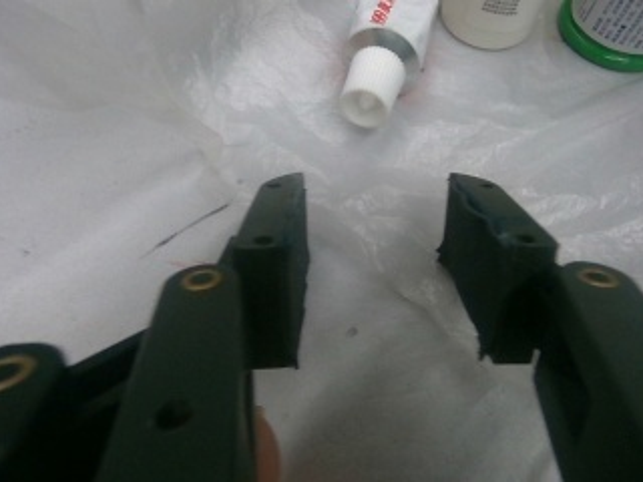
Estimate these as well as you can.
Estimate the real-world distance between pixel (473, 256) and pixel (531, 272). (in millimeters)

13

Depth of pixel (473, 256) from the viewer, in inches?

3.1

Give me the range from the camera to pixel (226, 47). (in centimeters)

13.2

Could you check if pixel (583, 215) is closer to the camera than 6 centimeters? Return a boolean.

false

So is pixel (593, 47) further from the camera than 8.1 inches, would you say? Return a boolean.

false

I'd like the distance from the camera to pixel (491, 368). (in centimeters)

9.3

